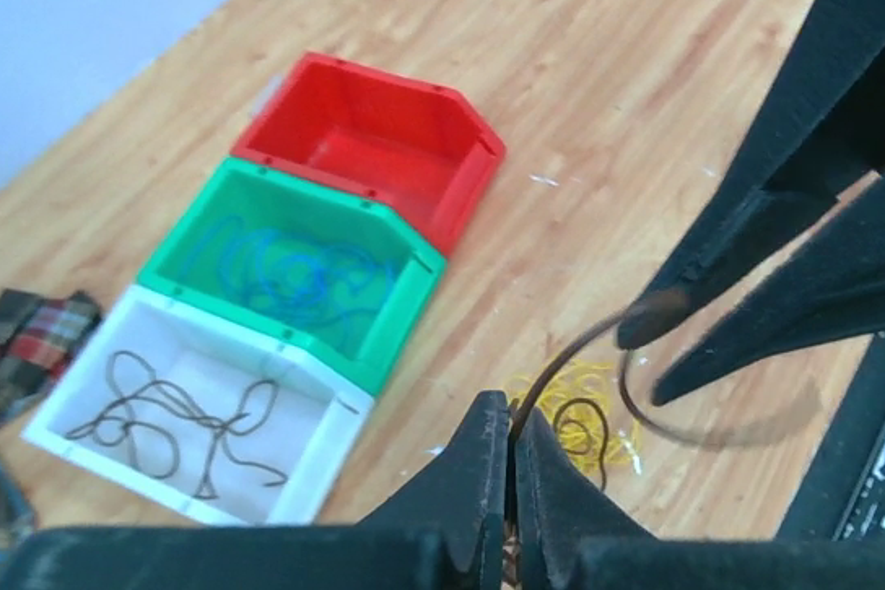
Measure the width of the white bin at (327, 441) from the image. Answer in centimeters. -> 12 cm
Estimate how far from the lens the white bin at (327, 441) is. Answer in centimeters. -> 47 cm
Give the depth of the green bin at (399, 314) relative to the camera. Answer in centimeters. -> 51 cm
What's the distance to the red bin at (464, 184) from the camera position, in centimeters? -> 56 cm
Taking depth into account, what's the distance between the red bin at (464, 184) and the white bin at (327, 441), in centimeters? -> 23 cm
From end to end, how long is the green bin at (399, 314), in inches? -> 7 in
